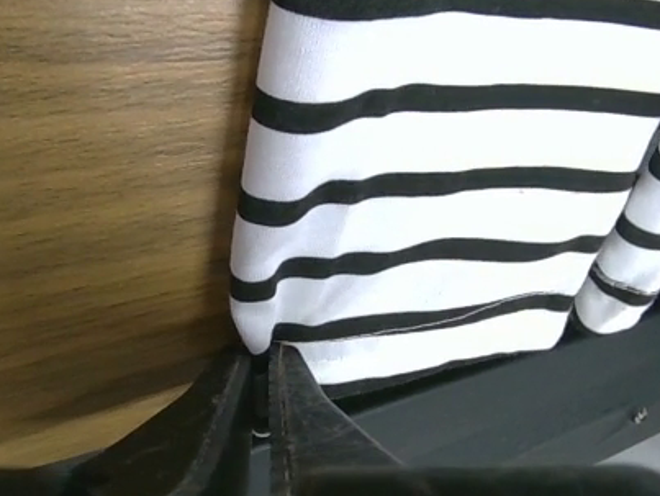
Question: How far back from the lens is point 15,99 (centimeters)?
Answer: Maybe 8.9 centimeters.

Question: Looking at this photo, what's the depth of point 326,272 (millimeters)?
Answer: Estimated at 139 millimeters.

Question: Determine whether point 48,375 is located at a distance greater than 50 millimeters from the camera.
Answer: Yes.

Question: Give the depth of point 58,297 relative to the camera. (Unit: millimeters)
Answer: 112 millimeters from the camera.

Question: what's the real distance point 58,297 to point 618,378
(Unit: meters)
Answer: It's about 0.261 meters.

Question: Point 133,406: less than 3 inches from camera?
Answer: No.

